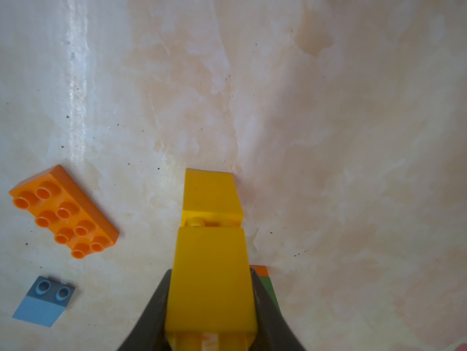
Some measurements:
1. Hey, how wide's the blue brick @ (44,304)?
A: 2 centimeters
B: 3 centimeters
B
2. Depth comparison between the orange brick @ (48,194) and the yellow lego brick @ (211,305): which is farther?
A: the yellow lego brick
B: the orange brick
B
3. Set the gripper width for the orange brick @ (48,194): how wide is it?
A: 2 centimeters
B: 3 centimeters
B
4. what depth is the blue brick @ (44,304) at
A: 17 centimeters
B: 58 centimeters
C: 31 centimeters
A
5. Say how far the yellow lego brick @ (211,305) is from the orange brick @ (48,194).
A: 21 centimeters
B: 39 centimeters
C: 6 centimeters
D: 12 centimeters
D
